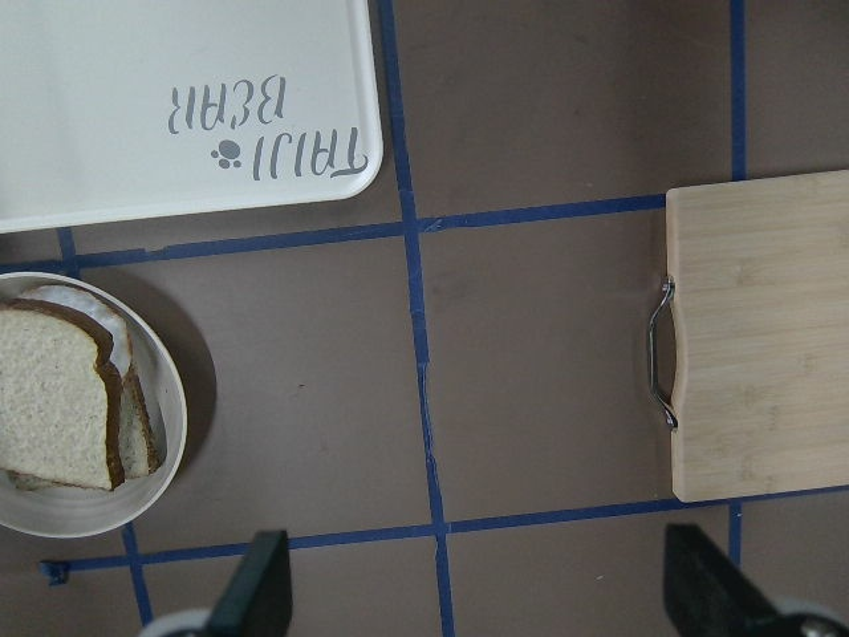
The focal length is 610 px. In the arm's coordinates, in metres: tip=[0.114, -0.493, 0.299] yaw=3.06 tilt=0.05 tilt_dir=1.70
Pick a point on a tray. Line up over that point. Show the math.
Tray: pixel (146, 109)
Going straight down, the gripper lands at: (440, 339)
Error right in the image ~ -0.197 m
Error up in the image ~ 0.164 m
Image right, in the arm's axes = (cos(yaw), sin(yaw)) = (cos(3.06), sin(3.06)) = (-0.997, 0.082)
Image up, in the arm's axes = (-sin(yaw), cos(yaw)) = (-0.082, -0.997)
Move = error right * image right + error up * image up = -0.197 * (-0.997, 0.082) + 0.164 * (-0.082, -0.997) = (0.183, -0.180) m
New position = tip + move = (0.114, -0.493) + (0.183, -0.180) = (0.297, -0.673) m
Length of the move = sqrt(0.183**2 + (-0.180)**2) = 0.257 m
Lined up to begin with (within 0.02 m)? 0.257 >= 0.02, so no
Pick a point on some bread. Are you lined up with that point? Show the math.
Bread: pixel (60, 381)
Going straight down, the gripper lands at: (440, 339)
Error right in the image ~ -0.256 m
Error up in the image ~ -0.016 m
Image right, in the arm's axes = (cos(yaw), sin(yaw)) = (cos(3.06), sin(3.06)) = (-0.997, 0.082)
Image up, in the arm's axes = (-sin(yaw), cos(yaw)) = (-0.082, -0.997)
Move = error right * image right + error up * image up = -0.256 * (-0.997, 0.082) + (-0.016) * (-0.082, -0.997) = (0.257, -0.005) m
New position = tip + move = (0.114, -0.493) + (0.257, -0.005) = (0.371, -0.498) m
Length of the move = sqrt(0.257**2 + (-0.005)**2) = 0.257 m
Lined up (within 0.02 m)? 0.257 >= 0.02, so no
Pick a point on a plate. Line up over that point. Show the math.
Plate: pixel (60, 511)
Going straight down, the gripper lands at: (440, 339)
Error right in the image ~ -0.291 m
Error up in the image ~ -0.126 m
Image right, in the arm's axes = (cos(yaw), sin(yaw)) = (cos(3.06), sin(3.06)) = (-0.997, 0.082)
Image up, in the arm's axes = (-sin(yaw), cos(yaw)) = (-0.082, -0.997)
Move = error right * image right + error up * image up = -0.291 * (-0.997, 0.082) + (-0.126) * (-0.082, -0.997) = (0.300, 0.102) m
New position = tip + move = (0.114, -0.493) + (0.300, 0.102) = (0.414, -0.391) m
Length of the move = sqrt(0.300**2 + 0.102**2) = 0.317 m
Lined up to begin with (within 0.02 m)? 0.317 >= 0.02, so no
